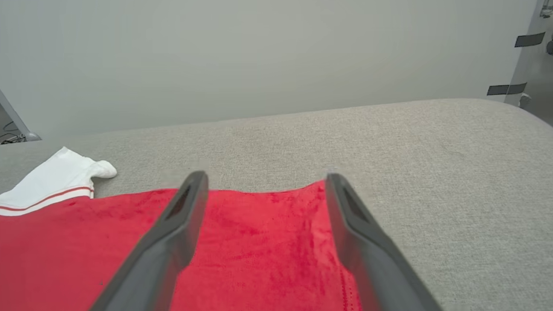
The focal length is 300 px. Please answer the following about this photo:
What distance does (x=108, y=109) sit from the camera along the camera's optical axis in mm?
716

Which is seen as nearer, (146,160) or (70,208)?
(70,208)

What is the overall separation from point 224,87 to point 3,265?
484mm

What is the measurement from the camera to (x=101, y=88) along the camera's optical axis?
680mm

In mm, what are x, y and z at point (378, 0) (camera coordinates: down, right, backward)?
(-268, 177, -520)

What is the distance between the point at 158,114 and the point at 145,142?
0.998 ft

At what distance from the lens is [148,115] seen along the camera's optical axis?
71.3 cm

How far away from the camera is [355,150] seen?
0.355 meters

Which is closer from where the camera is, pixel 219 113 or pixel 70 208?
pixel 70 208

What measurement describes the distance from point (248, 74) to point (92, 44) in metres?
0.352

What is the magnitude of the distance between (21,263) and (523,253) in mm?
435

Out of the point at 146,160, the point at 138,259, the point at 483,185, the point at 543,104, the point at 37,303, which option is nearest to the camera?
the point at 138,259

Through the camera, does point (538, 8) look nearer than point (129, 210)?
No

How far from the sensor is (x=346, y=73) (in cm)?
60.4

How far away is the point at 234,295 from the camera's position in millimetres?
220

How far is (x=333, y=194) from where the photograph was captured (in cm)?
9.7

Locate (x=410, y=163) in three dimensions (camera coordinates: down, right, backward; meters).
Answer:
(0.009, 0.142, -0.326)

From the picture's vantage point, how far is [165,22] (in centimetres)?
57.1

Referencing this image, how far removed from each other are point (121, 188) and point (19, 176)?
0.190 metres

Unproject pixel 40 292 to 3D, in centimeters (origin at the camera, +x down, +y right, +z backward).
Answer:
(11.8, -20.3, -23.6)

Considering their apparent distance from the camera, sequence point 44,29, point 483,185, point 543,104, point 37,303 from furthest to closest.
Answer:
point 543,104 → point 44,29 → point 483,185 → point 37,303

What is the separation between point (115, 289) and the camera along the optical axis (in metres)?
0.061

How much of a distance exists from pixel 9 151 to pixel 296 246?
0.533 meters
